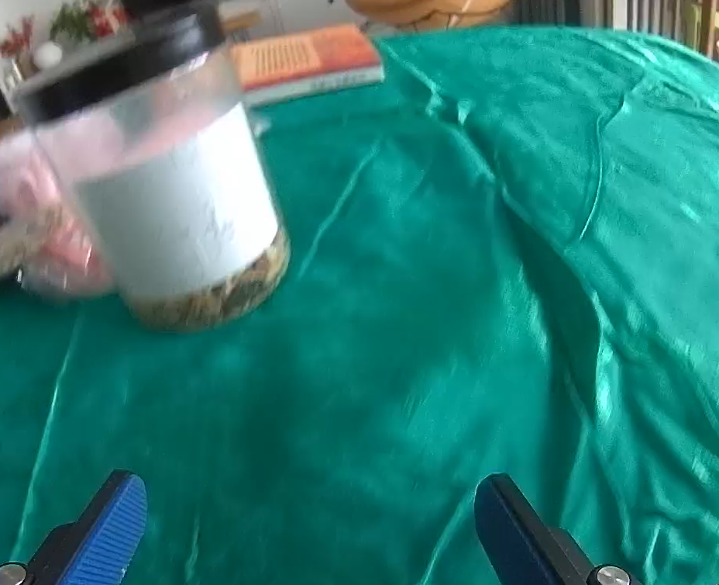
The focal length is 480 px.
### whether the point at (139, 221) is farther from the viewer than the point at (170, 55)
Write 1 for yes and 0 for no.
1

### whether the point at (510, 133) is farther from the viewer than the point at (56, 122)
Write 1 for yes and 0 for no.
1

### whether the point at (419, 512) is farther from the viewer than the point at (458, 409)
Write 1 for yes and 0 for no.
0

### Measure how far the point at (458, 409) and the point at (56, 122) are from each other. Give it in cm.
16.2

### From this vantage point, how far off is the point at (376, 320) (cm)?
18.3

